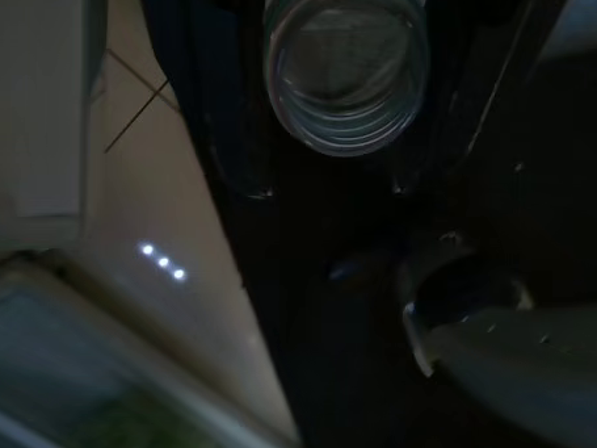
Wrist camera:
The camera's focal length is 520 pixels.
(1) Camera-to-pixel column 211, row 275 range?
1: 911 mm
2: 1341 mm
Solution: 1
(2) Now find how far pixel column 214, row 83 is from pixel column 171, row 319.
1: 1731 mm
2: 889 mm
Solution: 2
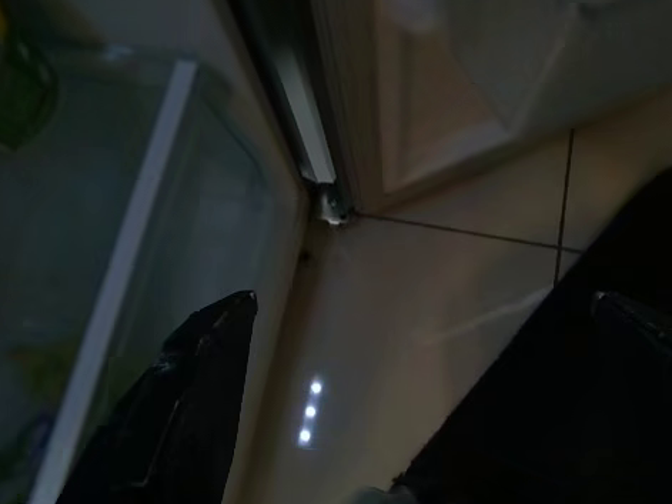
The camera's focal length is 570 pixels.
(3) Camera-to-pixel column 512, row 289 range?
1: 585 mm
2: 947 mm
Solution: 1
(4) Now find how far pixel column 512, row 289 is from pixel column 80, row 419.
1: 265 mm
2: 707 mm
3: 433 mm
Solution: 3
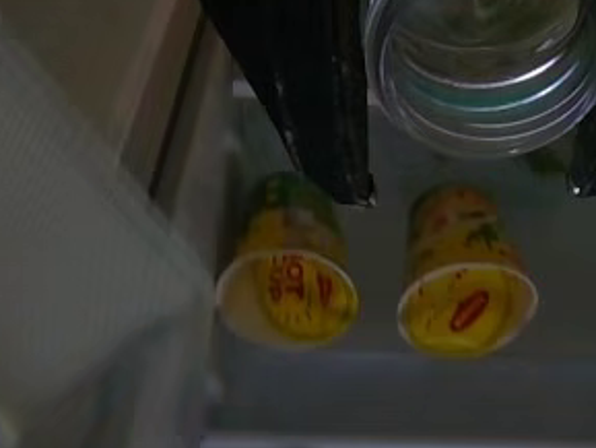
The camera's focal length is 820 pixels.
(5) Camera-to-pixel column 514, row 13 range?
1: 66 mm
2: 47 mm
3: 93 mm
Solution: 3
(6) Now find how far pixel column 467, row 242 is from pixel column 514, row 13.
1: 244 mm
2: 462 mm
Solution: 2
